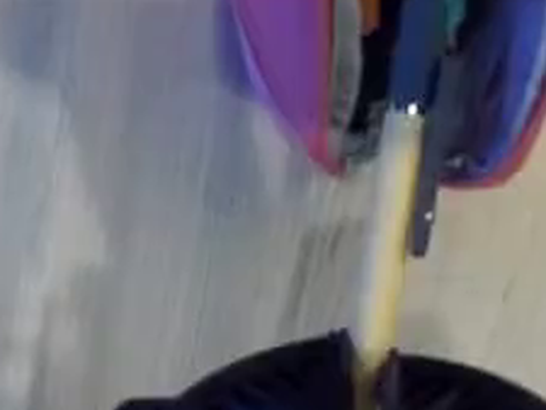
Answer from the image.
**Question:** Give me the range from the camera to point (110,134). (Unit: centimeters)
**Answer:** 33.0 centimeters

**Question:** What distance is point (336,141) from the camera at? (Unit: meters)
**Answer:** 0.281 meters

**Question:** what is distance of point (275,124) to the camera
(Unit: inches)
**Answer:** 13.2 inches

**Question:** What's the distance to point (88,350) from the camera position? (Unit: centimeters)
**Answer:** 35.2 centimeters

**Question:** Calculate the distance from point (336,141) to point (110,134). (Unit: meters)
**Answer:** 0.092 meters

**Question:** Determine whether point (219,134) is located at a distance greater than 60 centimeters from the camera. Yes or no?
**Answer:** no

